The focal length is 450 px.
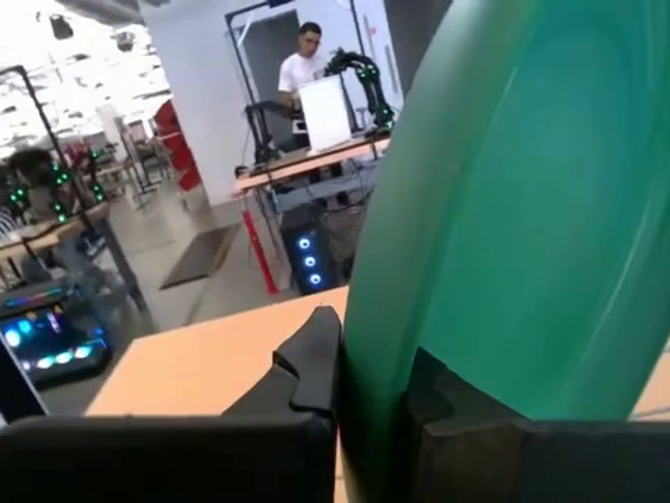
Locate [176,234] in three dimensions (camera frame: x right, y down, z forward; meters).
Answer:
(-1.800, -0.198, 5.008)

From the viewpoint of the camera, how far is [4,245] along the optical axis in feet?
8.262

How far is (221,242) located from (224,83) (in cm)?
182.8

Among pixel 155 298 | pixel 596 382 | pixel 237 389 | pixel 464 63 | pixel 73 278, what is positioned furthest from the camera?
pixel 155 298

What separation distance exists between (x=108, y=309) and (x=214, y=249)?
1516 mm

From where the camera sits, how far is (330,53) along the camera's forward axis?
10.351ft

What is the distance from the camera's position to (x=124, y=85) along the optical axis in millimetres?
4893

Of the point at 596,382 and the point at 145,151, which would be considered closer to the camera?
the point at 596,382

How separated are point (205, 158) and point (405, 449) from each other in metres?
5.430

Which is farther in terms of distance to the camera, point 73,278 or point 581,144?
point 73,278

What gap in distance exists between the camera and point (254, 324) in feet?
3.676

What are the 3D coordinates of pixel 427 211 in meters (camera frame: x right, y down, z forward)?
(0.014, -0.006, 0.072)

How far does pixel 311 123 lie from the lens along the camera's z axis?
294.2 centimetres

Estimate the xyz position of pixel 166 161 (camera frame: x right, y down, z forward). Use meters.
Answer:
(-2.004, -1.070, 5.244)

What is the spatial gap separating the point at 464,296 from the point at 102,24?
5.766 meters

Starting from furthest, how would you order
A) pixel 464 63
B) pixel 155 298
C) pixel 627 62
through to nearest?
pixel 155 298, pixel 627 62, pixel 464 63

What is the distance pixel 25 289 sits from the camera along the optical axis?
263.5cm

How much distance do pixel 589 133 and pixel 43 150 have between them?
3609 millimetres

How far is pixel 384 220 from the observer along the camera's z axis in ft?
0.258

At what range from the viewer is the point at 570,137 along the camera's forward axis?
0.520 ft

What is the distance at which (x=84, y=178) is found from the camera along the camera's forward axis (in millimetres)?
3692

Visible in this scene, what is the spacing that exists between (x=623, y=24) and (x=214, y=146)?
17.434ft

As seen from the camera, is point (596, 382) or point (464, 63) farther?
point (596, 382)
